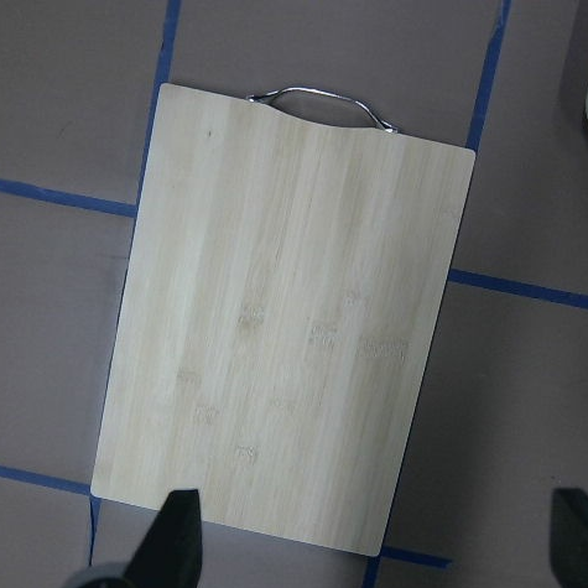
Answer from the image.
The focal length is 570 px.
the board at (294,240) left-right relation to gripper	left
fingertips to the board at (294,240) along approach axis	28.9 cm
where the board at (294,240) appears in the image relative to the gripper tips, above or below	above
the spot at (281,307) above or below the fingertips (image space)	above
